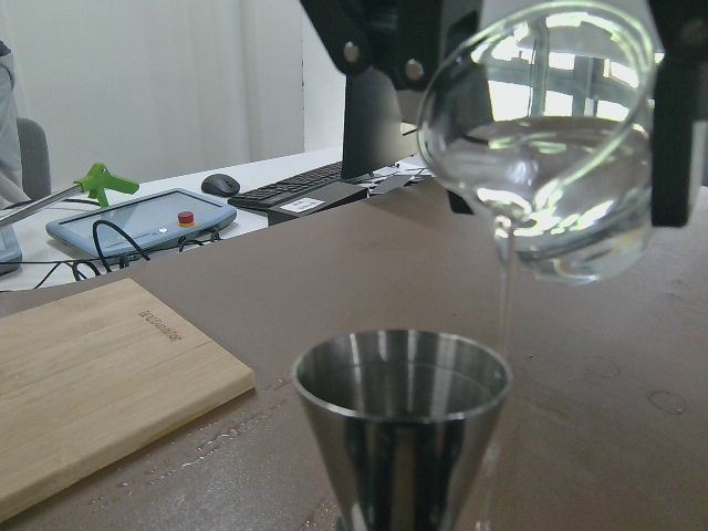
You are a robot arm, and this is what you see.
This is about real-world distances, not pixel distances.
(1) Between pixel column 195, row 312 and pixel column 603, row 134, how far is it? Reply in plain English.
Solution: It's about 47.7 centimetres.
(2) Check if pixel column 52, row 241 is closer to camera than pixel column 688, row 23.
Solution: No.
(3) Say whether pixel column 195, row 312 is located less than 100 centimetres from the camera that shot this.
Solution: Yes.
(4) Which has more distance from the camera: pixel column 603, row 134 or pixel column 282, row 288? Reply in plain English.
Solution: Pixel column 282, row 288 is the more distant one.
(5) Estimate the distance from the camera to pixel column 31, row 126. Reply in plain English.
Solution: I'd say 146.2 centimetres.
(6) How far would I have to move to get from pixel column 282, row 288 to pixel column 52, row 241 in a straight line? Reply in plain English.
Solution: 60.3 centimetres or so.
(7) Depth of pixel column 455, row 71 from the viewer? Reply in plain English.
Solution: It's roughly 14.5 centimetres from the lens.
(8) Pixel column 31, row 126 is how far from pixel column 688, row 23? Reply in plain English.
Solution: It comes to 171.5 centimetres.
